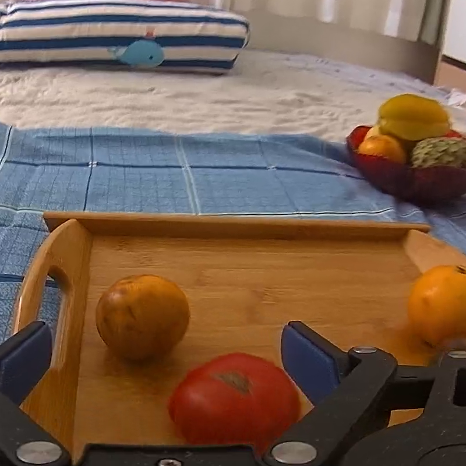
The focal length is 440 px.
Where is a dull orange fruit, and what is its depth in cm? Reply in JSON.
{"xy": [143, 316], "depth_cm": 23.2}
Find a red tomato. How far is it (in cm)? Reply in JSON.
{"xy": [234, 399], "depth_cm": 18.7}
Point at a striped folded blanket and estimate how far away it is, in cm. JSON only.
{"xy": [108, 35], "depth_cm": 96.8}
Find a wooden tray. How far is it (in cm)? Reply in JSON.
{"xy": [259, 262], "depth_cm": 35.2}
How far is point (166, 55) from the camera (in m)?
0.991
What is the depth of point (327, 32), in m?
1.515
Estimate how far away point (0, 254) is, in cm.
33.5
